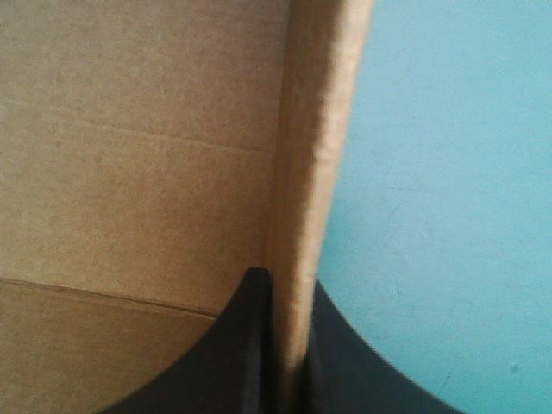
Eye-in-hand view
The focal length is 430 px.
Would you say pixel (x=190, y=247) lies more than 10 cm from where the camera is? Yep.
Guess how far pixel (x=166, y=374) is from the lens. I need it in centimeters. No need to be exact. 7 cm.
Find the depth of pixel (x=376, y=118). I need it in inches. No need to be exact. 9 in.
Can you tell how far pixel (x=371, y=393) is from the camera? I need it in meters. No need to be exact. 0.06 m.
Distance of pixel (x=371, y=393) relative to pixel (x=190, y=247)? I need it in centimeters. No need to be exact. 14 cm.
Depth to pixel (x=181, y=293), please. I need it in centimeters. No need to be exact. 19 cm.
